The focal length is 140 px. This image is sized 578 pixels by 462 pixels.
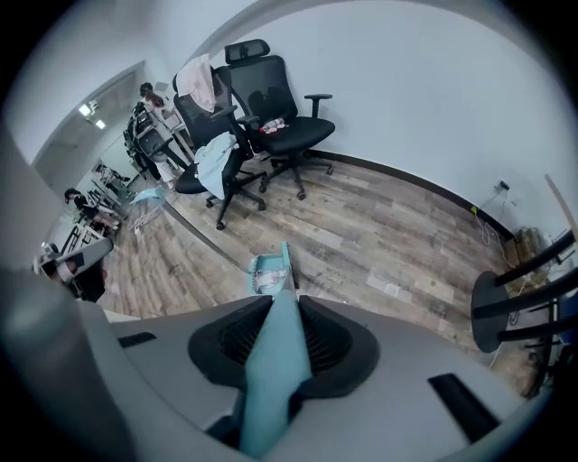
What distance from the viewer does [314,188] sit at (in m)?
1.11

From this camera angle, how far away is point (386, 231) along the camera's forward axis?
777mm

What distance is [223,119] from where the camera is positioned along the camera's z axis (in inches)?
30.52

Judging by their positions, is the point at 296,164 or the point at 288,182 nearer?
the point at 296,164

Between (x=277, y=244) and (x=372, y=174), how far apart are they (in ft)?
3.40

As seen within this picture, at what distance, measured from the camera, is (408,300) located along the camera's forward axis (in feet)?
1.77

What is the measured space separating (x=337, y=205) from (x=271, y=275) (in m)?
0.67

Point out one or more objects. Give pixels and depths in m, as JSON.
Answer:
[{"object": "dustpan", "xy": [259, 269], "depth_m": 0.799}]

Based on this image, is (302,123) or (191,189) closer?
(191,189)

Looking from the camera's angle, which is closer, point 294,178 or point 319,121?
point 319,121

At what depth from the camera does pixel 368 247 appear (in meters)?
0.75

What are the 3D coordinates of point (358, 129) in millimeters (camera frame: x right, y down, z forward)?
(571, -812, 886)

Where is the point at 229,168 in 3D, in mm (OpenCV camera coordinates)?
(-332, -350, 706)

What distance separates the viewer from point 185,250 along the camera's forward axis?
105.7cm

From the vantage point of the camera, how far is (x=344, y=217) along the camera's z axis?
89.9 centimetres

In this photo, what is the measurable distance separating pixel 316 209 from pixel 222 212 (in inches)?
29.09

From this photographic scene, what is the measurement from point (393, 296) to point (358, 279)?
21.8 cm

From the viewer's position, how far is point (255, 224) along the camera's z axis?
3.379 feet
